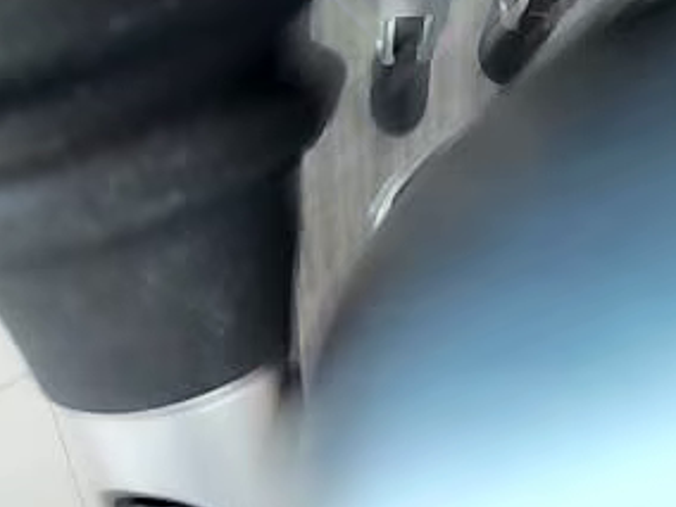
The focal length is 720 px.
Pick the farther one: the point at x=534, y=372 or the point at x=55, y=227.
The point at x=534, y=372
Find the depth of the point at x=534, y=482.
7.2 centimeters
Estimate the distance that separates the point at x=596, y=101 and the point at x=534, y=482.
4.9 centimeters
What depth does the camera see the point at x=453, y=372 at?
8.0 centimeters
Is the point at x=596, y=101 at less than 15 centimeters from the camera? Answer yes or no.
Yes
